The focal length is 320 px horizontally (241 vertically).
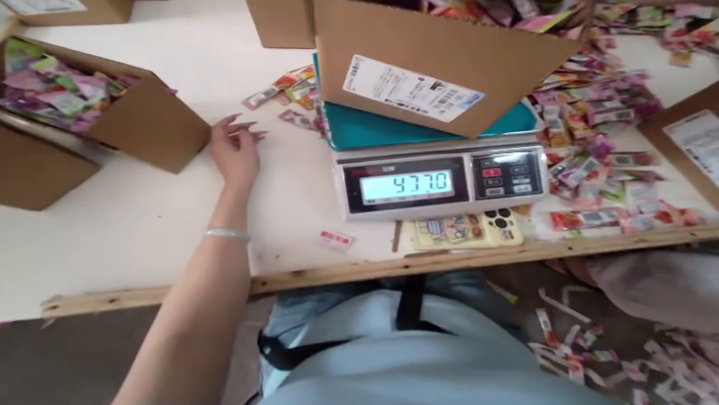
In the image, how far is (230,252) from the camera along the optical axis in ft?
1.24

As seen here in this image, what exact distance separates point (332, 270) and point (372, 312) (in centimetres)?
7.0

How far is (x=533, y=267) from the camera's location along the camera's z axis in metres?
1.25

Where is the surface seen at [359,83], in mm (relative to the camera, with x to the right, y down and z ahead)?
(1, -162, 305)

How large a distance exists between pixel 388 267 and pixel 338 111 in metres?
0.26

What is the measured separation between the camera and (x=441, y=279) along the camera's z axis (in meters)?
0.48

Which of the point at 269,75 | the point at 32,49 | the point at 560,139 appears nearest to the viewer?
the point at 32,49

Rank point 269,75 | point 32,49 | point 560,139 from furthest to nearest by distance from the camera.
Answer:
point 269,75, point 560,139, point 32,49

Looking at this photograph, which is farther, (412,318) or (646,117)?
(646,117)

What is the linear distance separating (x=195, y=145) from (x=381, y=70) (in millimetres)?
312

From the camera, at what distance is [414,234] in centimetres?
44.6

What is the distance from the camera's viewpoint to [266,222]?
45.7cm

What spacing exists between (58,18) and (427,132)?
2.555ft

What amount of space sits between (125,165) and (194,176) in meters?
0.11

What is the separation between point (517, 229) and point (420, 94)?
0.29 metres

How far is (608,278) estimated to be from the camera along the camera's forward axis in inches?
40.26

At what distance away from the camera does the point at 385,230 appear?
0.46 meters

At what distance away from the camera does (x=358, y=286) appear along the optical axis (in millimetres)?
512

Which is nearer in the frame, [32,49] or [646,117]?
[32,49]

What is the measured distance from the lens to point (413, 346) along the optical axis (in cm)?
34.3

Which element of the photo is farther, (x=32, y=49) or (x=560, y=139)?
(x=560, y=139)

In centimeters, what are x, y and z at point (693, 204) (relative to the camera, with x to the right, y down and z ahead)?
(50.6, -0.4, 53.7)

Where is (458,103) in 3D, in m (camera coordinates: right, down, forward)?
(0.097, -0.129, 0.301)
